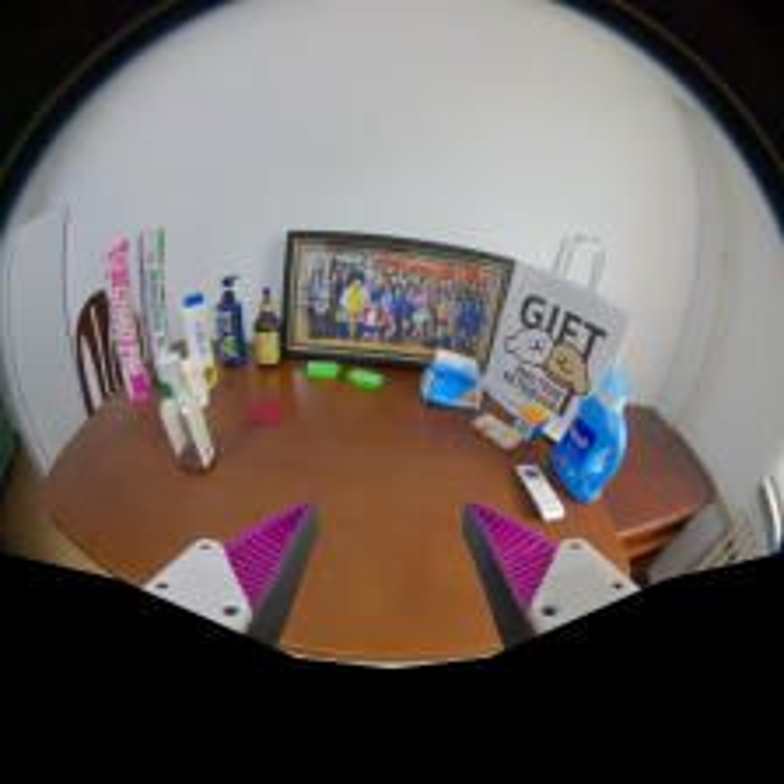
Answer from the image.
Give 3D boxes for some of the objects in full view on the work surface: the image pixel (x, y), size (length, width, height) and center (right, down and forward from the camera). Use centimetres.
1. white remote control: [537, 484], [12.4, 5.3, 1.9], [26.3, 18.1, 48.2] cm

